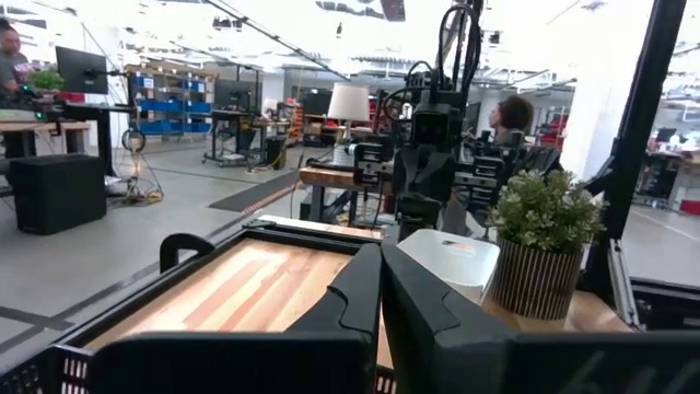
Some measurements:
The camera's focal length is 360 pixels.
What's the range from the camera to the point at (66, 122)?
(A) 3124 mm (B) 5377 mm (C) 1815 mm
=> A
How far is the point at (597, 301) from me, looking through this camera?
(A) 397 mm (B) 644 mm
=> B
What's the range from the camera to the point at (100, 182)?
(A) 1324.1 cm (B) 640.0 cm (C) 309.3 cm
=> C
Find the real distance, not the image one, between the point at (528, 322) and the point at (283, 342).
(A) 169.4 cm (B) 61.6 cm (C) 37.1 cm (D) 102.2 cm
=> B
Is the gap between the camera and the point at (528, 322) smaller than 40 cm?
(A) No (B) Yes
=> A
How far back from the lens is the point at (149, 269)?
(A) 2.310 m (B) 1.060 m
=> A
